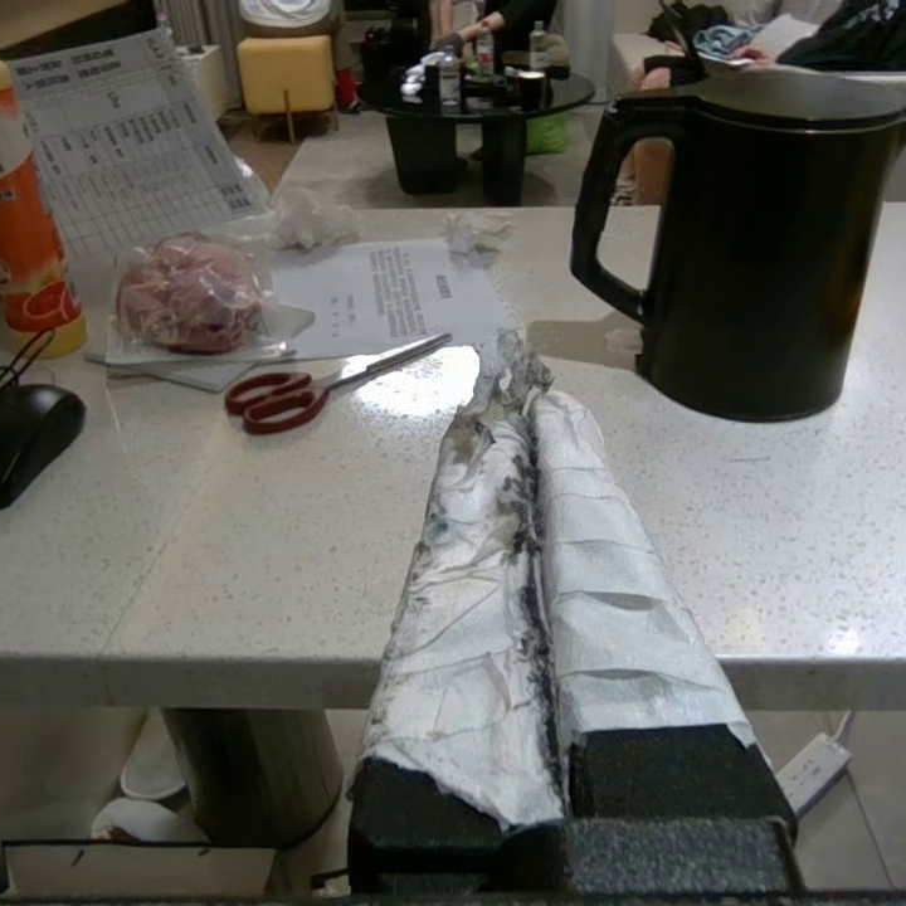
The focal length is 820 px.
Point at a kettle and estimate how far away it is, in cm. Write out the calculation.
Location: (753, 244)
Opposite edges: (674, 401), (776, 80)
Apparent size = √((776 − 674)² + (401 − 80)²) = 337 px
Actual size ≈ 20.0 cm
Depth = focal length × actual size / apparent size = 820 × 20.0 / 337 = 48.7 cm
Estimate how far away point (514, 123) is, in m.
2.909
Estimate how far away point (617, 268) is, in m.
0.721
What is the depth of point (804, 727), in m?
1.273
